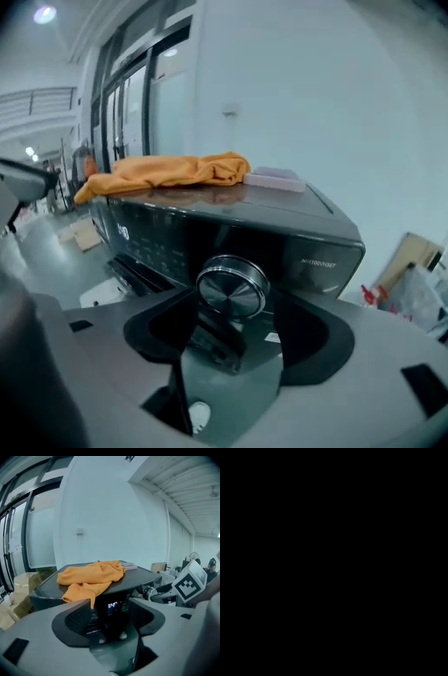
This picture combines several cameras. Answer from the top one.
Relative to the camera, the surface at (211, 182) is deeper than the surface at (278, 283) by 11.4 cm.
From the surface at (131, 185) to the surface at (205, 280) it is 18.4 cm.
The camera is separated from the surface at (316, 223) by 10.2 cm.
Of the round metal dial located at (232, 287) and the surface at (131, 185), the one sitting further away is the surface at (131, 185).
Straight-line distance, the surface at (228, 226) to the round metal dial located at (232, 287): 5.0 cm.
